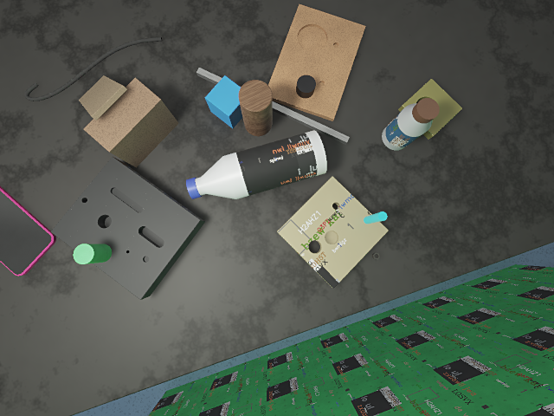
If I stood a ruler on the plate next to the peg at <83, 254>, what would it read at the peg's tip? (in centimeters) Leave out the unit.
4.2
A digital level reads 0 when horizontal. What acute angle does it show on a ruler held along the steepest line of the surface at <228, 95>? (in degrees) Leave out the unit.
0
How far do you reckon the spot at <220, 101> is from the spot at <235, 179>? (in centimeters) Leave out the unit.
12.7
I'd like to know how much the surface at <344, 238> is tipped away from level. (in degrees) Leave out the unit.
0
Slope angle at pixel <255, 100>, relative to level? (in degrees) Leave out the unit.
0
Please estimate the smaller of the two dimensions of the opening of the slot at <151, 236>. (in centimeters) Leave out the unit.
1.4
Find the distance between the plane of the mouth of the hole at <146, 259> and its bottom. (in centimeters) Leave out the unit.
0.5
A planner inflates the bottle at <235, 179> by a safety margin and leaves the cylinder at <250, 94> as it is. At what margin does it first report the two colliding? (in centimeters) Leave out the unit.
2.8
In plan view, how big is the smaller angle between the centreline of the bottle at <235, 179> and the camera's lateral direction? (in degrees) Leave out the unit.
17
